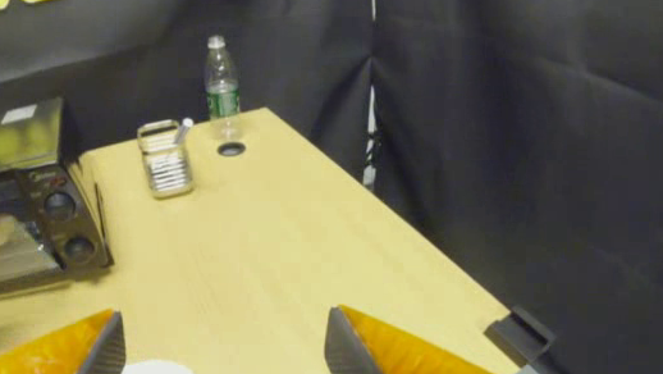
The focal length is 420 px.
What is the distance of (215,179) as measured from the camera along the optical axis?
68.5 cm

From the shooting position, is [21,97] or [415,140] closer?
[21,97]

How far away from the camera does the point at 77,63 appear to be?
75.3 cm

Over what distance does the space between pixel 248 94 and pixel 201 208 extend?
548 mm

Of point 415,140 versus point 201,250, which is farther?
point 415,140

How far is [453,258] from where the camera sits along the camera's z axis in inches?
48.20

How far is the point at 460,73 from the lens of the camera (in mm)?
975

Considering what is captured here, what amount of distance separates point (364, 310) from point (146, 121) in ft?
2.468

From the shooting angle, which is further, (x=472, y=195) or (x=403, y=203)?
(x=403, y=203)

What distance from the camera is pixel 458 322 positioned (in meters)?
0.448

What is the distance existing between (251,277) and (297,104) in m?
0.778

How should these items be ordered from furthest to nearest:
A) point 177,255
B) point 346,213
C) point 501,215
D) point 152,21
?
point 501,215 > point 152,21 > point 346,213 > point 177,255

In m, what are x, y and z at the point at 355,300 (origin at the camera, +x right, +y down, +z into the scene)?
(0.034, 0.151, 0.476)

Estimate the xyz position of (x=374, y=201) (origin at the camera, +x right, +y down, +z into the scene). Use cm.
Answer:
(6.8, 2.7, 64.6)

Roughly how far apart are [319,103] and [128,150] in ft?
2.043

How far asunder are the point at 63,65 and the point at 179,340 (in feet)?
2.413

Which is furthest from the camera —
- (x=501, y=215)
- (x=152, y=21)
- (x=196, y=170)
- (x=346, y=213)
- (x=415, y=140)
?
(x=415, y=140)

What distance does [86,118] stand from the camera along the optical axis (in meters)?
0.824

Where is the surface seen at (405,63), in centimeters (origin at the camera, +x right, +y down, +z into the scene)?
(22.7, -38.9, 112.8)

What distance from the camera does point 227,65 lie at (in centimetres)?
77.2

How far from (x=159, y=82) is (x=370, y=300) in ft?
2.485

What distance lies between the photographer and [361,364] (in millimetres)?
110

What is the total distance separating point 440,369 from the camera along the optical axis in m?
0.104
